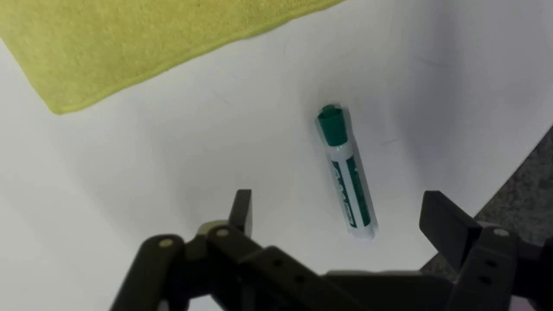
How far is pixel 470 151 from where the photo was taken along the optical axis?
247 mm

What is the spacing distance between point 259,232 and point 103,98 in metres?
0.167

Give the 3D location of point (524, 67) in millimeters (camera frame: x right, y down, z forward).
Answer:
(170, -62, 219)

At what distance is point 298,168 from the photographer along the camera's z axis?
0.257 meters

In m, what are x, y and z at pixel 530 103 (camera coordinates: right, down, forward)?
(0.183, -0.039, 0.229)

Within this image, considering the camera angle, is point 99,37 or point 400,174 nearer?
point 99,37

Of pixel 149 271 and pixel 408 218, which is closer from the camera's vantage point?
pixel 149 271

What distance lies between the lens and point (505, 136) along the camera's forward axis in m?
0.240

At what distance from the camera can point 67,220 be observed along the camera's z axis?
0.284 m

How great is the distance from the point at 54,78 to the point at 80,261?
17.8 cm

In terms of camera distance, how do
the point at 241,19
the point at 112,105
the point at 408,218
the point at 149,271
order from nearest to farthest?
the point at 149,271, the point at 241,19, the point at 112,105, the point at 408,218

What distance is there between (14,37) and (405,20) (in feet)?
0.859

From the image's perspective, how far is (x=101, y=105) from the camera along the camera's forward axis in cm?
23.6

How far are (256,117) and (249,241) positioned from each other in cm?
14.1

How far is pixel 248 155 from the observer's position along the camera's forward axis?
0.253 m

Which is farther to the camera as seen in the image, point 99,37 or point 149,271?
point 99,37

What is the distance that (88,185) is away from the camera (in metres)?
0.267

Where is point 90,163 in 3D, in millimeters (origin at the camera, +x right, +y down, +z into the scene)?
(-152, 5, 258)

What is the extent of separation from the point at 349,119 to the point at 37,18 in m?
0.223

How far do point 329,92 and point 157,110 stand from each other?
0.421 feet

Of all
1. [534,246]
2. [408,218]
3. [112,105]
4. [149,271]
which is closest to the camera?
[149,271]

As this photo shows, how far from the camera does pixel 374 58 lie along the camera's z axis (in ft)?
0.716

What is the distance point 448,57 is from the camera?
21.7 cm
